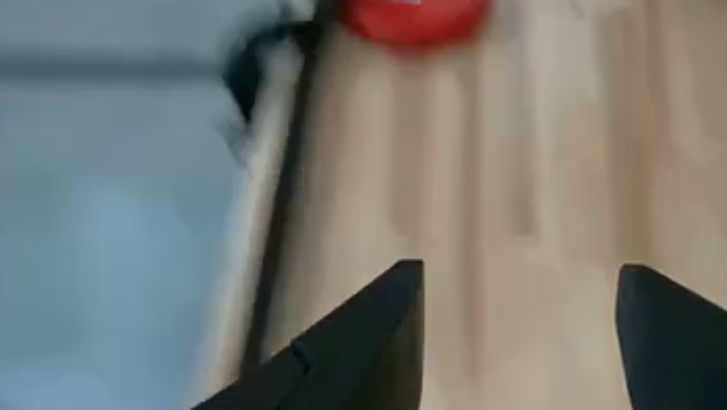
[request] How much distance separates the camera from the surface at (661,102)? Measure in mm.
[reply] 527 mm.
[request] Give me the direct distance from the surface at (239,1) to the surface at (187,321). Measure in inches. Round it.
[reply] 35 in.
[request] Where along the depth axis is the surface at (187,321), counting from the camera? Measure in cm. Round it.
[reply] 142 cm.
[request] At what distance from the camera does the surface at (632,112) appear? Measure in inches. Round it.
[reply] 21 in.
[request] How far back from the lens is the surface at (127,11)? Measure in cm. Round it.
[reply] 187 cm.
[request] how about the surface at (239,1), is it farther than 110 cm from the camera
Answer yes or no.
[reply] Yes.
